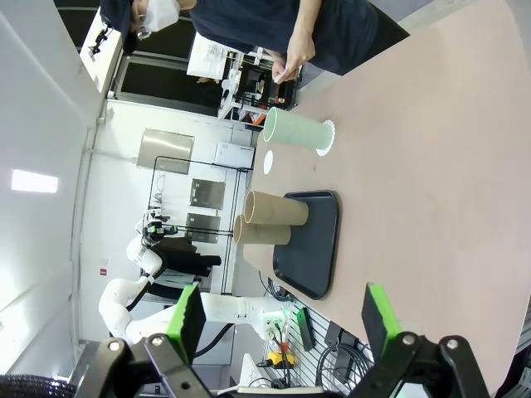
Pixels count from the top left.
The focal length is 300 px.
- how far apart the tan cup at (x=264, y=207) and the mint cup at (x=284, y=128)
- 8.0 inches
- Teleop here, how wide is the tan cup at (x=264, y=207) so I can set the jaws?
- 2.9 inches
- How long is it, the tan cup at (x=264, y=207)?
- 6.7 inches
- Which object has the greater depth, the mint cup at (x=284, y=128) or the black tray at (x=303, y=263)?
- The black tray
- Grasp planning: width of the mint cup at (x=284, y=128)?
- 2.7 inches
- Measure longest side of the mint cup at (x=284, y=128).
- 6.8 inches
